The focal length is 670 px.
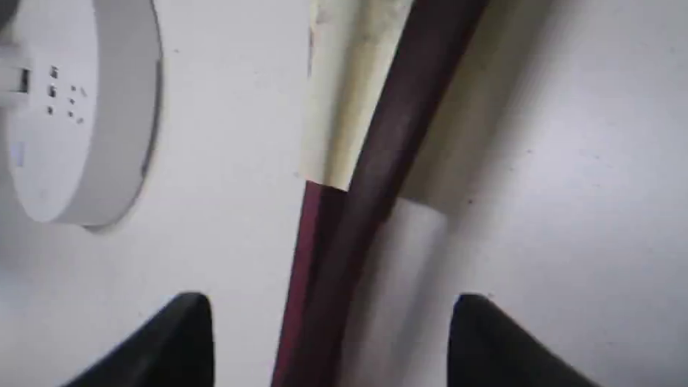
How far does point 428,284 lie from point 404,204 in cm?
2.4

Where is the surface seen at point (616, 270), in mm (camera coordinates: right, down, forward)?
(59, 17, 147)

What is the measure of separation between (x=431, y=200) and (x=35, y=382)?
1.160 ft

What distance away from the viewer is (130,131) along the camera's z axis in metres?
0.316

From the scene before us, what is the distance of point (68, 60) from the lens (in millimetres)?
319

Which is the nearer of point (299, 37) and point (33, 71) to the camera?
point (299, 37)

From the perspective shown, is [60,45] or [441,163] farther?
[60,45]

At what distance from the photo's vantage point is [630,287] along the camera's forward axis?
0.145 metres

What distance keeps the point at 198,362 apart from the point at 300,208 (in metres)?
0.126

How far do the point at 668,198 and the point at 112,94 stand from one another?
24.6cm

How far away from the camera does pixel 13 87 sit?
0.351 meters

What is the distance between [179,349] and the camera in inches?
3.75

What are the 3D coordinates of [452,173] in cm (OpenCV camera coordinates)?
(2.9, -0.5, 18.1)

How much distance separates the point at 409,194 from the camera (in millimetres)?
193

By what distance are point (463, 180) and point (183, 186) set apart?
6.17 inches

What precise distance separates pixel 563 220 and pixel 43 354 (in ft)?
1.226

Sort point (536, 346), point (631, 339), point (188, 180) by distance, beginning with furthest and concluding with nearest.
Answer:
point (188, 180) → point (631, 339) → point (536, 346)

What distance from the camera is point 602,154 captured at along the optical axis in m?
0.149

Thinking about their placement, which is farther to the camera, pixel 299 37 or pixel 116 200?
pixel 116 200

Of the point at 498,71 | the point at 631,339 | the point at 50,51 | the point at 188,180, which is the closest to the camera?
the point at 631,339

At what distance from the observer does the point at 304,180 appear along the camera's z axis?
230mm

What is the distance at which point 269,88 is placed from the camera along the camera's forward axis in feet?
0.805

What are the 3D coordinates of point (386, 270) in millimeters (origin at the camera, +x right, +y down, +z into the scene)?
(13, 23, 200)
